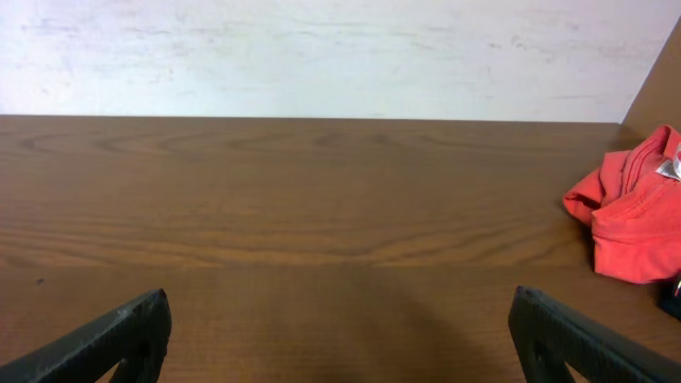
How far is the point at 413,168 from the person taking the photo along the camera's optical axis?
481 mm

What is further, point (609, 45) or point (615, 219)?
point (609, 45)

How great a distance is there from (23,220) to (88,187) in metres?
0.071

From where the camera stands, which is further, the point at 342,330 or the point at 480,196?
the point at 480,196

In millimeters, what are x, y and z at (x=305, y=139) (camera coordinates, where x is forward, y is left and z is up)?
(543, 49, 79)

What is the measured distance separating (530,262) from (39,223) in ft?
1.674

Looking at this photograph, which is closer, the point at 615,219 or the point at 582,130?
the point at 615,219

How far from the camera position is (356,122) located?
60.3 cm

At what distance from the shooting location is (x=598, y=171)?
1.236 feet

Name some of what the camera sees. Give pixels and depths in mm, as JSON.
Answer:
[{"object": "red cloth", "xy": [628, 213], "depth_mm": 313}]

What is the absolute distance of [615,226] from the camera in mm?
321

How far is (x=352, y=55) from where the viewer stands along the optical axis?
558 mm

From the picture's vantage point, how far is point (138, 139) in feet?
1.726

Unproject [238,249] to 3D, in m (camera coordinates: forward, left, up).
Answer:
(0.342, 0.097, -0.059)

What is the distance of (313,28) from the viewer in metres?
0.533

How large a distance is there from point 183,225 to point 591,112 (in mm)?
694

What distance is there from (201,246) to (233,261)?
4.1cm

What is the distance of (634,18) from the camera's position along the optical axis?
53.4cm
